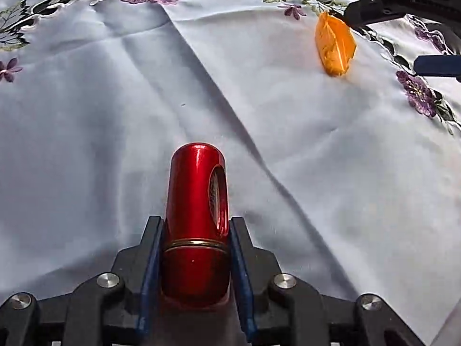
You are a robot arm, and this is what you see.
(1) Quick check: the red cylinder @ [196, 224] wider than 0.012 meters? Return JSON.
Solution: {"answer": true}
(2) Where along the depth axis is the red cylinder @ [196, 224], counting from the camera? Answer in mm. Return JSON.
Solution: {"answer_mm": 104}
